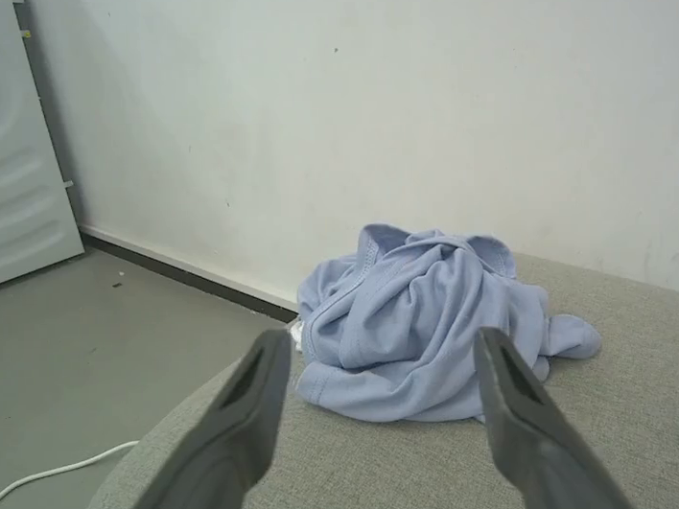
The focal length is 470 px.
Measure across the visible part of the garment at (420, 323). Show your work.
Actual size ≈ 22.3 cm
Edge pixels: (300, 321), (594, 327)
Apparent size = √((594 - 300)² + (327 - 321)²) = 294 px
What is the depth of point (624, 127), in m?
0.592
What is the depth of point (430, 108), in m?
0.715
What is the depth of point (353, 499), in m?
0.276
